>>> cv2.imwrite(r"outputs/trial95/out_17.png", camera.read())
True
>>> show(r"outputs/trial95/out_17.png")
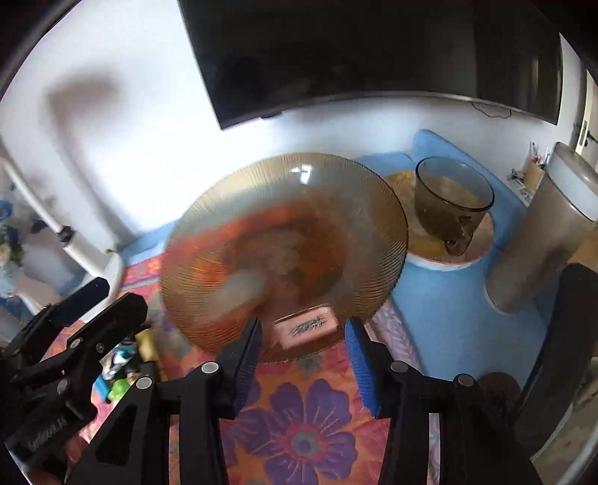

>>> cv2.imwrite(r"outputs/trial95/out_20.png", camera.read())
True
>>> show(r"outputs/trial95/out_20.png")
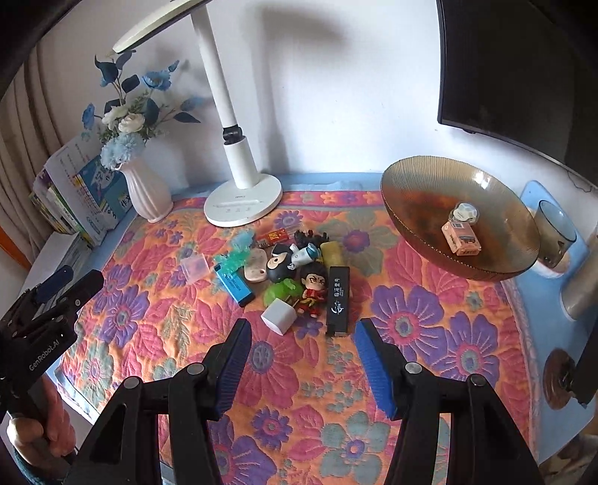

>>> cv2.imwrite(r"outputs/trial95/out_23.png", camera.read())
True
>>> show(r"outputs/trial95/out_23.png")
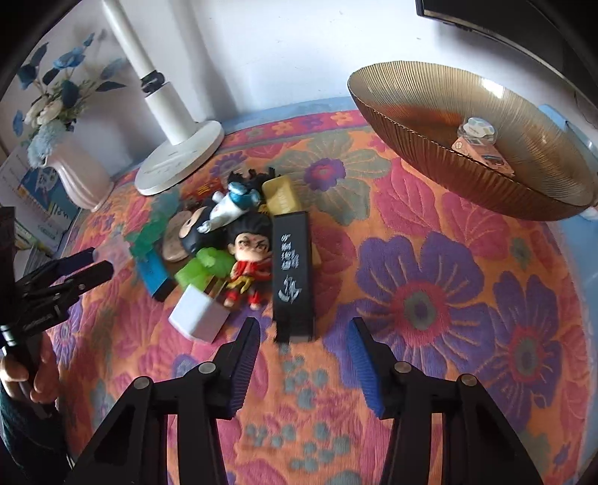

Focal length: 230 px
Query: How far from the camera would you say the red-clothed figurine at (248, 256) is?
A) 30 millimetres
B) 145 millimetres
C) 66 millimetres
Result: B
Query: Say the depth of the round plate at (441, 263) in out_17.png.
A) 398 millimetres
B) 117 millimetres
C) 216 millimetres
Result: C
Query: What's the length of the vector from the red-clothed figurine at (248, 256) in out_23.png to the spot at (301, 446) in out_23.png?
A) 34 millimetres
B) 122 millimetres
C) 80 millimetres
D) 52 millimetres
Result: B
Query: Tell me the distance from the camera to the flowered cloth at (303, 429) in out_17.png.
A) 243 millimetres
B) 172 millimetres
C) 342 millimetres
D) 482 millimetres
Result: B
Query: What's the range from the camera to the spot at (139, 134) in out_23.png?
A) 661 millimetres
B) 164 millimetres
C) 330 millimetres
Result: C
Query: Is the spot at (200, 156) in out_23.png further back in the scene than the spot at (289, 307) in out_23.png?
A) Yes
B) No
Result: A
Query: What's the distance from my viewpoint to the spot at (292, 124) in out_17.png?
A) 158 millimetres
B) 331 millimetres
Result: B
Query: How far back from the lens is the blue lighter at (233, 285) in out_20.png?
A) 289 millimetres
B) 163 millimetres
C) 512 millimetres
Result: A
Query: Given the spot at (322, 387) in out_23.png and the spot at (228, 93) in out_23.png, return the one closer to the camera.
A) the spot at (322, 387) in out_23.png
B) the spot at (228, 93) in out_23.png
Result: A
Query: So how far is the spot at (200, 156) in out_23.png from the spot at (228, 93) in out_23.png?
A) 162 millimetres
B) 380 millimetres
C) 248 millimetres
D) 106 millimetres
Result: A
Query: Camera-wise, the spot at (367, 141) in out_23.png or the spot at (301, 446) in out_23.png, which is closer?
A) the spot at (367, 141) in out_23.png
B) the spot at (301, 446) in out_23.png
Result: B
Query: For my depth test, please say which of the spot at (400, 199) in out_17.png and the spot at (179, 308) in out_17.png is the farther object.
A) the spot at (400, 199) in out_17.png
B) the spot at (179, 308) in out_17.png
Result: A
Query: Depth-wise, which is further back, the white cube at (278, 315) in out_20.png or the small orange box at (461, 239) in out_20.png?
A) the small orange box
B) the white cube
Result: A
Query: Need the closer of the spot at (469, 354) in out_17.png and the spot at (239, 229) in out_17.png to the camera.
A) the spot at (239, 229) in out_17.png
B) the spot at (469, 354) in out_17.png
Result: B
